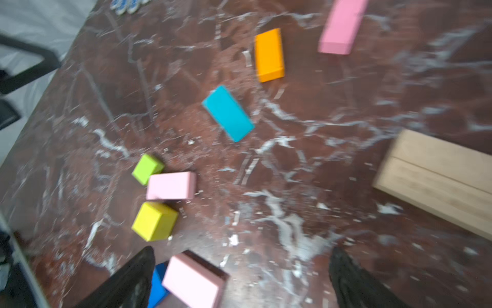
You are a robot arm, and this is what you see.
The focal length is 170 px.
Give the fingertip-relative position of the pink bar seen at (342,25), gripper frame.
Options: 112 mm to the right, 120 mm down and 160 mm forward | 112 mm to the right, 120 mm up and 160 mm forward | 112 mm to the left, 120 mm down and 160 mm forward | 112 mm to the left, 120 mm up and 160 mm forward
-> 112 mm to the right, 120 mm up and 160 mm forward
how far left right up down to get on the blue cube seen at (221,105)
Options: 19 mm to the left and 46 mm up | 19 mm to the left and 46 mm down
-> 19 mm to the left and 46 mm up
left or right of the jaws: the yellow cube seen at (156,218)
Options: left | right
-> left
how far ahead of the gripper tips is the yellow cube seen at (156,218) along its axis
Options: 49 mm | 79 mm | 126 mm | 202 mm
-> 79 mm
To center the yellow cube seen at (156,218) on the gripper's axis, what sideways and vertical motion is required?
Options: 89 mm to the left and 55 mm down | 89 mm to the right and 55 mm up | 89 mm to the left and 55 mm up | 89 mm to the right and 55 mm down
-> 89 mm to the left and 55 mm down
